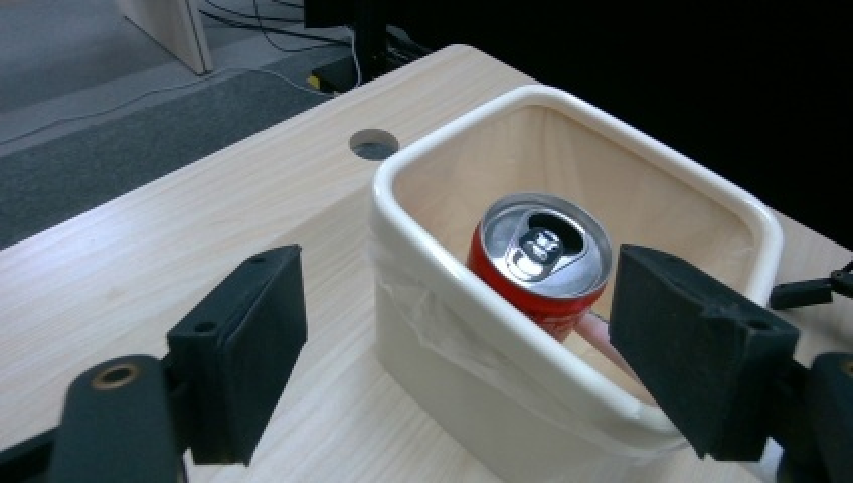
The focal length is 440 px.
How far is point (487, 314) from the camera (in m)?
0.16
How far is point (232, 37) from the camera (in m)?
1.75
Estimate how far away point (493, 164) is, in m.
0.27
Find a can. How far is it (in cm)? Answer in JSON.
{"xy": [540, 254], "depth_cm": 17.1}
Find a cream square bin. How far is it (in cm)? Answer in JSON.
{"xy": [522, 393], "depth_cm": 17.4}
